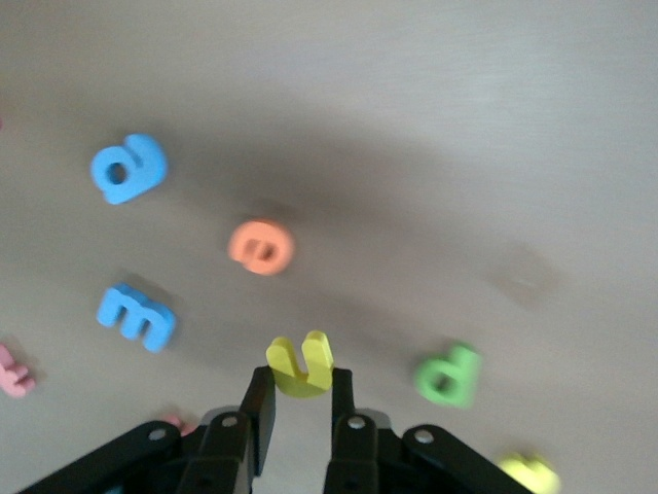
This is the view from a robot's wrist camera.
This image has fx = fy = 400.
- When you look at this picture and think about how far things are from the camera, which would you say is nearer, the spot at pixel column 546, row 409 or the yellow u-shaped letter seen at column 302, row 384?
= yellow u-shaped letter seen at column 302, row 384
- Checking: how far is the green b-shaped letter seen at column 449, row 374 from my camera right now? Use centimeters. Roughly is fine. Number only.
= 19
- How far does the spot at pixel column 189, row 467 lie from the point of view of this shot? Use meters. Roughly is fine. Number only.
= 0.09
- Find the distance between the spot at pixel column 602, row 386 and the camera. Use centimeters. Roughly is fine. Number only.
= 19
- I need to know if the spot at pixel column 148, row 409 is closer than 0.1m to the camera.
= no
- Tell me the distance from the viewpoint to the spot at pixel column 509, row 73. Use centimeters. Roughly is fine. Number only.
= 16
